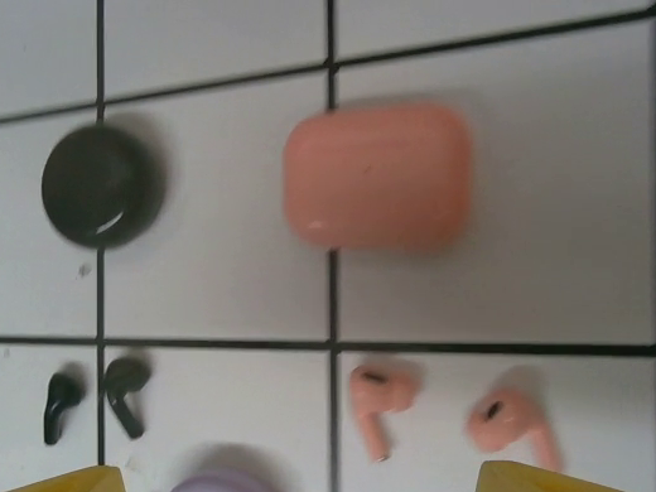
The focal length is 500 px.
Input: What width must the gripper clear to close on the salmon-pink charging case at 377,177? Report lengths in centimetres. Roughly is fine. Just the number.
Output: 6
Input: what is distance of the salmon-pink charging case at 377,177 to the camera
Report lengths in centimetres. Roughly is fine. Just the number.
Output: 15
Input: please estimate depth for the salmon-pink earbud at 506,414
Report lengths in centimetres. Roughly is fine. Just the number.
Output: 15
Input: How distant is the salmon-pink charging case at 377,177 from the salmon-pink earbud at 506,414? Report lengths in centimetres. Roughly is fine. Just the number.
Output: 8
